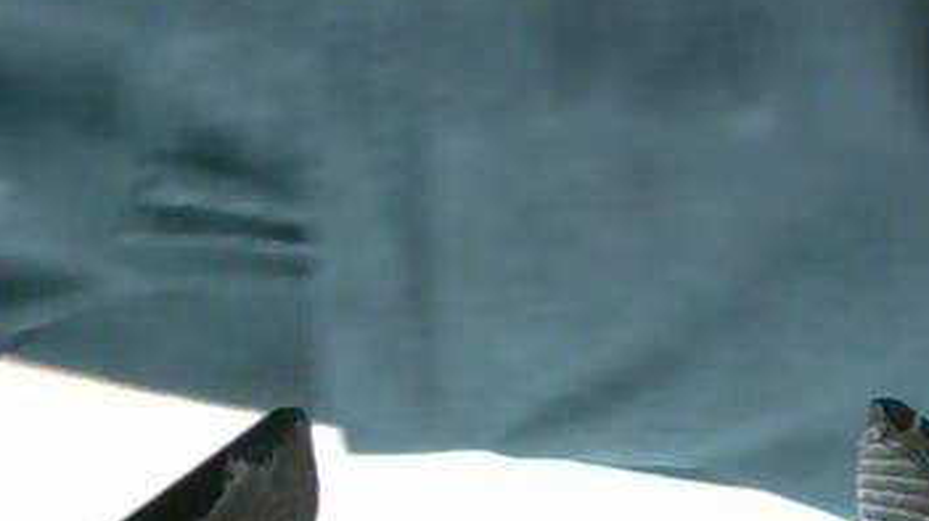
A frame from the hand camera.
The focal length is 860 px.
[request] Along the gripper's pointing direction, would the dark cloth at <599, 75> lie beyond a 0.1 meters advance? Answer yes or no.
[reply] no
